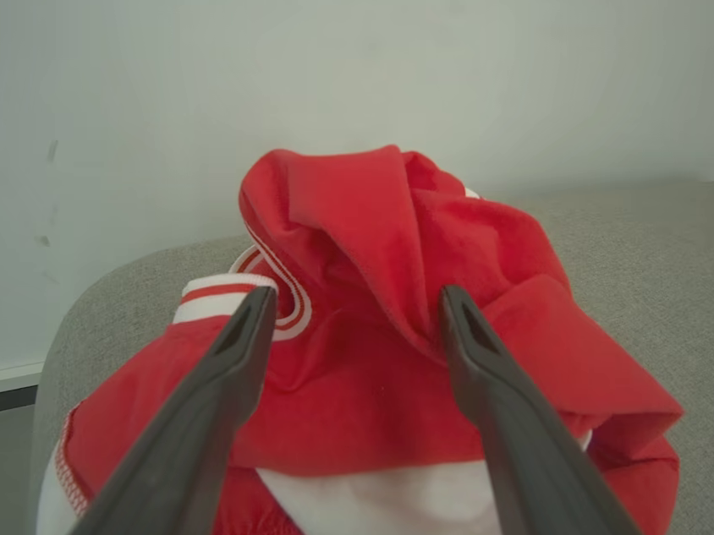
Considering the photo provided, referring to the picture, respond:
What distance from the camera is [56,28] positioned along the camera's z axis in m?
0.282

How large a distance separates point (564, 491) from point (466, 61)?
15.95 inches

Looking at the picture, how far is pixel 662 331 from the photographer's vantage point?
0.791 ft

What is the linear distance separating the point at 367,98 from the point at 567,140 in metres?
0.265

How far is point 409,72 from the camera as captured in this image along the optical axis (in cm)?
37.7

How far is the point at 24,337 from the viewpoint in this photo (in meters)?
0.442

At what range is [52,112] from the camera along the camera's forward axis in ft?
1.031

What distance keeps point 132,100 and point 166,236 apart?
13.3cm

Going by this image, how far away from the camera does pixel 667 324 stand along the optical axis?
0.247 m

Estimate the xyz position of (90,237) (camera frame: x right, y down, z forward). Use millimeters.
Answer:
(-250, -29, 391)

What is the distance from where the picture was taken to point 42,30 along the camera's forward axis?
28.0 cm

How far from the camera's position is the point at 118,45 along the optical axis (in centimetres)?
30.0

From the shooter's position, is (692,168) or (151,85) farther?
(692,168)

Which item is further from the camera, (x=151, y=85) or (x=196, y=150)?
(x=196, y=150)

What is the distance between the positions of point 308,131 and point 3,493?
1.630 ft

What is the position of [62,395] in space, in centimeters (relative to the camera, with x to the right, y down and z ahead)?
(-14.7, 6.4, 20.2)

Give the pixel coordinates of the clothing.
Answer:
(372, 229)
